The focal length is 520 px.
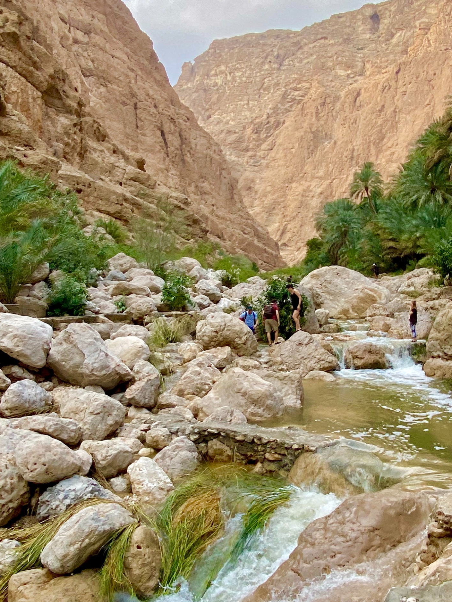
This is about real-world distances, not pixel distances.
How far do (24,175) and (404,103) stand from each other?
59643mm

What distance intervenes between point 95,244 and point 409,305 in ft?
29.8

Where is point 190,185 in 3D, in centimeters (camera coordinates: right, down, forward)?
(-255, -859, 3939)

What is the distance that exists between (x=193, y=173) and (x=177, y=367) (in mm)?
34323

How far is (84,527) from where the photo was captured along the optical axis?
352 cm

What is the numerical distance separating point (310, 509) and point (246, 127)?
74354 millimetres

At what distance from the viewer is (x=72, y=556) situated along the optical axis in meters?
3.46

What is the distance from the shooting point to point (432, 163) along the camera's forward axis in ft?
78.1

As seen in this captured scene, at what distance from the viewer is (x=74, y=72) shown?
3480 cm

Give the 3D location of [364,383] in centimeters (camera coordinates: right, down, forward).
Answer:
(255, 152, 920)

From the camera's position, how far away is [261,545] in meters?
4.12

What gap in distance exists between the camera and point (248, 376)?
6.98m

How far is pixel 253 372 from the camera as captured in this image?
7325 mm

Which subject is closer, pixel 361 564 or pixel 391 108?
pixel 361 564

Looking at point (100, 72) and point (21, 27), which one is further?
point (100, 72)

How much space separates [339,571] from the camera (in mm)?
3507

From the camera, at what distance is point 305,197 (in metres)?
66.2

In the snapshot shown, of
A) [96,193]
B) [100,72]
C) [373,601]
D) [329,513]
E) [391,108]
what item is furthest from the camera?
[391,108]

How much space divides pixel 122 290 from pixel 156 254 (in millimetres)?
4622

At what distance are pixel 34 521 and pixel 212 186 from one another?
3958 cm

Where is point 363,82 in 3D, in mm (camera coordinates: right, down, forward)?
(17901, -27957, 67392)

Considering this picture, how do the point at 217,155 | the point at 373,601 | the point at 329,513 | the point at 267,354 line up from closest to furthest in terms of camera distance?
1. the point at 373,601
2. the point at 329,513
3. the point at 267,354
4. the point at 217,155

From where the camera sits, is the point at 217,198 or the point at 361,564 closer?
the point at 361,564
